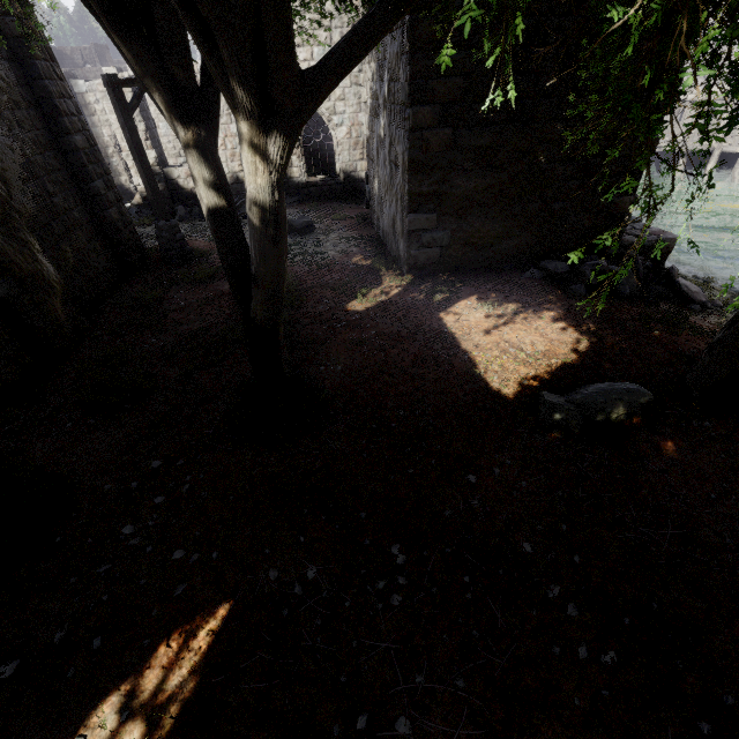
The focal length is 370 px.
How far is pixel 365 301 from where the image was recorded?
28.3 ft

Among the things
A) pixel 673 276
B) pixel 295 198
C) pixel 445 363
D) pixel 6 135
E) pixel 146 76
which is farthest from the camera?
pixel 295 198

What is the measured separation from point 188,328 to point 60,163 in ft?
18.3

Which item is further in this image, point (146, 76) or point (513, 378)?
point (513, 378)

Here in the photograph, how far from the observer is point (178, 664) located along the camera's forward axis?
319 cm

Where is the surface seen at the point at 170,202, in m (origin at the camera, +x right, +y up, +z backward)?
(-9.41, 7.88, -17.45)

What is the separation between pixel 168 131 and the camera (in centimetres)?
1980

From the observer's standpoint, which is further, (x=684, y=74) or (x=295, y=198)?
(x=295, y=198)

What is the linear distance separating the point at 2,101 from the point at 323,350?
27.6ft

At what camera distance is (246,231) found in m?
14.5

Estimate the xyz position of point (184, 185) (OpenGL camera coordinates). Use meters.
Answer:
(-8.72, 8.67, -17.39)

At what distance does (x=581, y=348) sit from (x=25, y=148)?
12135 mm

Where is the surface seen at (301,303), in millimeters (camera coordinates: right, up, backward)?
(-1618, 1591, -8852)

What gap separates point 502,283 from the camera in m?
8.93

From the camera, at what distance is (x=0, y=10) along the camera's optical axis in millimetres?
7766

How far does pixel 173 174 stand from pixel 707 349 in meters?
20.2

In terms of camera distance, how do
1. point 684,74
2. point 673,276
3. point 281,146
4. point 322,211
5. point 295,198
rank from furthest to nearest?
point 295,198
point 322,211
point 673,276
point 281,146
point 684,74

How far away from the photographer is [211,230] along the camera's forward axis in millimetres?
4535

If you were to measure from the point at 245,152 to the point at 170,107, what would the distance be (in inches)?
47.3

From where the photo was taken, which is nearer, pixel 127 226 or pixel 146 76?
pixel 146 76

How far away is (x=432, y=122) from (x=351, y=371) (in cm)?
549

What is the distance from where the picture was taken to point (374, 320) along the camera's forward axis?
7.89 metres

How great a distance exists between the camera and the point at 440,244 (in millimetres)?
9242
